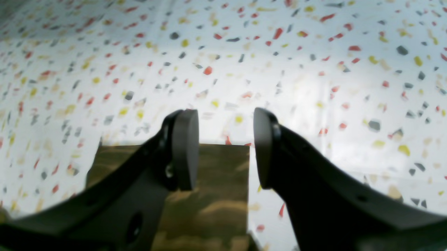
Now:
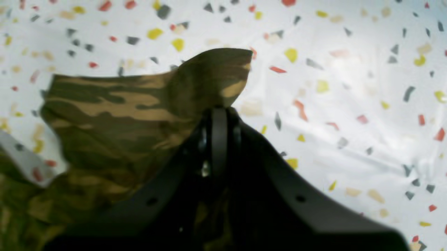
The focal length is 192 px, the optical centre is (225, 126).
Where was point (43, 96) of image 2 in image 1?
[43, 176]
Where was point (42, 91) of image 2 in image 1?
[42, 174]
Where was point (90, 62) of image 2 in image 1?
[78, 144]
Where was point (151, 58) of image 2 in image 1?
[123, 128]
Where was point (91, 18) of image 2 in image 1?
[77, 112]
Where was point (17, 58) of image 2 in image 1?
[22, 153]
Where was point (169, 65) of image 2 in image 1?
[137, 130]
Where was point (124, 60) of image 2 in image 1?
[104, 134]
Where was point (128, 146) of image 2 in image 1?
hidden
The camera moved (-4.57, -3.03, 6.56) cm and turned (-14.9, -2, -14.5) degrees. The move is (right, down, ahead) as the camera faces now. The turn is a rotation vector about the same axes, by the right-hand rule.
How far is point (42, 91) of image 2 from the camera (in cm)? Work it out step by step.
In image 1: (42, 174)
Lens distortion: small
Without the rotation = (42, 174) rotated by (14.9, 2, 14.5) degrees = (55, 78)
Disparity in x = 55 − 42 = 13 px
Pixels from centre = 55 − 225 = -170 px
Depth = (focal length × move right − pixels from centre × move ahead) ÷ disparity = (192 × (-4.57) − (-170) × 6.56) ÷ 13 = (-877.44 − (-1115.2)) ÷ 13 = 237.76 ÷ 13 = 18.3 cm
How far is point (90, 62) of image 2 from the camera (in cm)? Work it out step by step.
In image 1: (78, 144)
Lens distortion: small
Without the rotation = (78, 144) rotated by (14.9, 2, 14.5) degrees = (90, 57)
Disparity in y = 57 − 62 = -5 px, too small to triangulate
Depth by eye ≈ 19.3 cm
